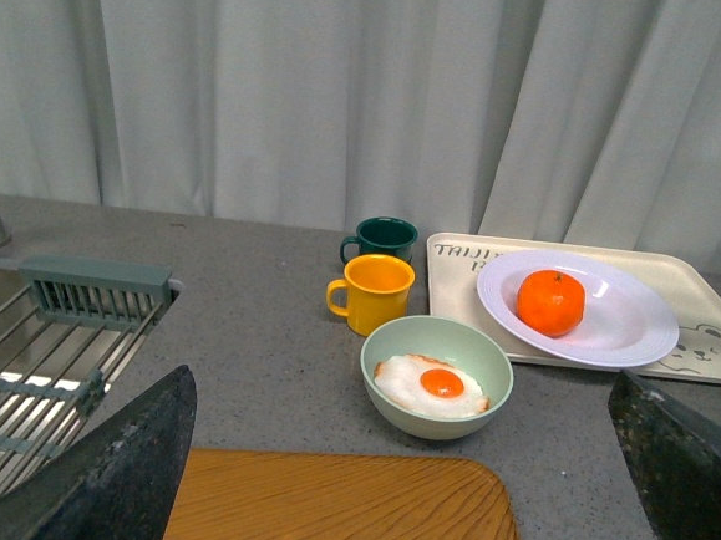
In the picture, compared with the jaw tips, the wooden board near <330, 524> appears lower.
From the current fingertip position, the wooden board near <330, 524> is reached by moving 26 mm left, 247 mm down and 141 mm forward.
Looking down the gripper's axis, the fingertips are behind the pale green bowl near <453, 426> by 207 mm.
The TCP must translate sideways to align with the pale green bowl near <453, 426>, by 69 mm right.
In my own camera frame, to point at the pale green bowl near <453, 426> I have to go down.
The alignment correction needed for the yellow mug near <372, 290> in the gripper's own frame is 11 mm right and 185 mm down.
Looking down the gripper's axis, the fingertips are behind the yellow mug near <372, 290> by 364 mm.
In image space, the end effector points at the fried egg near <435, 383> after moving down.
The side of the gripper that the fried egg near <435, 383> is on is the right.
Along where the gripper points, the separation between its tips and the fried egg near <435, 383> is 274 mm.
